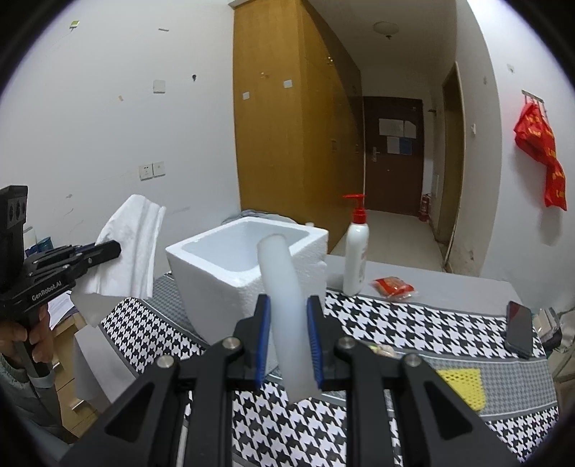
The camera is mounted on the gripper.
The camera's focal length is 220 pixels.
- How far is pixel <375, 195> from where the picture was taken?
A. 5.74 m
B. 3.59 m
- B
- Okay, pixel <113, 218> versus pixel <450, 145>: which one's closer to the camera?
A. pixel <450, 145>
B. pixel <113, 218>
- B
- Given 0.03 m, is pixel <264, 354> nearer the camera than that?
A. No
B. Yes
- A
- Find the distance between pixel <413, 327> and the camera.
A. 0.12 m
B. 0.32 m
C. 0.20 m
- B
- Is it more than 0.9 m from the camera to pixel <464, 195>?
A. No
B. Yes
- B
